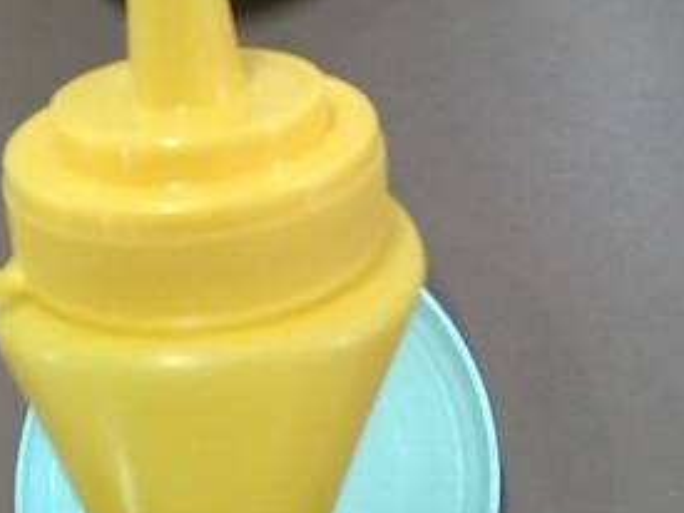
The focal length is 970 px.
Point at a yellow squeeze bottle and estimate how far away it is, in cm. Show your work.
Pixel: (217, 262)
Edge pixels: (11, 221), (393, 350)
Size in the image = sqrt((393 - 11)^2 + (350 - 221)^2) = 403 px
Actual size ≈ 4.1 cm
Distance from the camera = focal length * actual size / size in the image = 970 * 4.1 / 403 = 9.9 cm
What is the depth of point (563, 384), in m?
0.36
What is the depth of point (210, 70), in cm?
9.7
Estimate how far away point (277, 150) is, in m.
0.10
